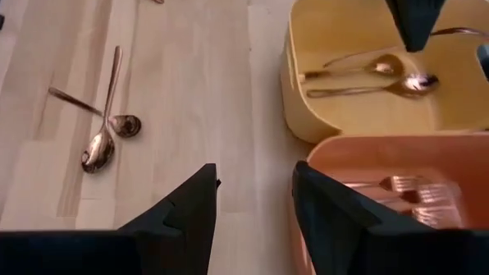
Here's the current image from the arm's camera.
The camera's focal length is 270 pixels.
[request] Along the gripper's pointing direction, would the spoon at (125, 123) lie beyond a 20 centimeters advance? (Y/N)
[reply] Y
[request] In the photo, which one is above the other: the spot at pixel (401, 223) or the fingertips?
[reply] The fingertips
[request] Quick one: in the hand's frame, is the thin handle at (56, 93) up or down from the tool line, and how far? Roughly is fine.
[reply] Down: 3 centimeters
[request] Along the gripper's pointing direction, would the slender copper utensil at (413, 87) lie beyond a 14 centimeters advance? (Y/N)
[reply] Y
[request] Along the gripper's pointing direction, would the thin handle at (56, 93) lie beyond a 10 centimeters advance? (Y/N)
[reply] Y
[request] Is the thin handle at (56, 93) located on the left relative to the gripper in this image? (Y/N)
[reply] Y
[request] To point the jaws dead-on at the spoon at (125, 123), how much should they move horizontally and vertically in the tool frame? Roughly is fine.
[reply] Left: 16 centimeters; down: 7 centimeters
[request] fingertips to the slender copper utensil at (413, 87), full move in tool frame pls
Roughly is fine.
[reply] Right: 28 centimeters; down: 3 centimeters; forward: 32 centimeters
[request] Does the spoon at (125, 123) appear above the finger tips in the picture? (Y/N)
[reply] Y
